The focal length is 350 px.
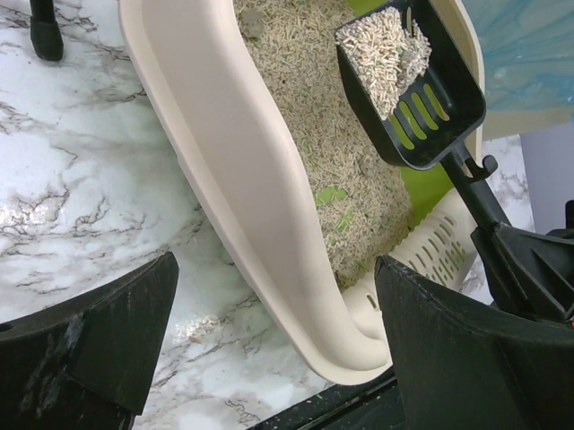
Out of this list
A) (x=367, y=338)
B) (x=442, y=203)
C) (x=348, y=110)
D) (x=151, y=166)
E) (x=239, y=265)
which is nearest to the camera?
(x=239, y=265)

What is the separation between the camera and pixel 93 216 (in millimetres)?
260

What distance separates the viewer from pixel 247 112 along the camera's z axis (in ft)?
0.604

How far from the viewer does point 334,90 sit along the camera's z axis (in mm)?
382

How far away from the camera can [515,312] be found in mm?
288

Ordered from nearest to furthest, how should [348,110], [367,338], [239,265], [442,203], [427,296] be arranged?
[427,296] → [239,265] → [367,338] → [442,203] → [348,110]

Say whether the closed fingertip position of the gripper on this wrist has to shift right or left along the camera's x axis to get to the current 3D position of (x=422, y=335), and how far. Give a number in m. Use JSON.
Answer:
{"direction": "right", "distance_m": 0.044}

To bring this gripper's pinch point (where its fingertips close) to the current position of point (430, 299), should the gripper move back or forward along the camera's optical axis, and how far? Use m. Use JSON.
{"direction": "back", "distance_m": 0.055}

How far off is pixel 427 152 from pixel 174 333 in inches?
9.50

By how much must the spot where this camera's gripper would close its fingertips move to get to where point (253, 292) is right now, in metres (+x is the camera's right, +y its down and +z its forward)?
(-0.027, 0.049, 0.175)

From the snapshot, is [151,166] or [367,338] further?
[151,166]

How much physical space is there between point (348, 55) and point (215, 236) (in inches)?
7.10

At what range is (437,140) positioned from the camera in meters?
0.262

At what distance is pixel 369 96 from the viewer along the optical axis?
23.4cm

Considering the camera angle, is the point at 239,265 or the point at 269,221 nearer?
the point at 269,221

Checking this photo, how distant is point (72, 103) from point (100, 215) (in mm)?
86

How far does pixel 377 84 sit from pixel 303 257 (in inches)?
5.03

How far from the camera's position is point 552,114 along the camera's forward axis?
33.7 cm

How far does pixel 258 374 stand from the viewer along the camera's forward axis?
12.61 inches

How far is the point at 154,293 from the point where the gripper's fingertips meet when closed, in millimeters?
49

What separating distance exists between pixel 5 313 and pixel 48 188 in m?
0.087

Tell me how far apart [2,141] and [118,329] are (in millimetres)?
217

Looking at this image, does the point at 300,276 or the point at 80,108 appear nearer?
the point at 300,276

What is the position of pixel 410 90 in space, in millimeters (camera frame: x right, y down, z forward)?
(91, -97, 262)

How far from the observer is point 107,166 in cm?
26.8

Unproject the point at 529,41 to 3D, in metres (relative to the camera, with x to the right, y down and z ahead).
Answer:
(0.204, -0.151, 0.295)

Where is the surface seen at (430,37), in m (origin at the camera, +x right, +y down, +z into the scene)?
(0.106, -0.137, 0.262)
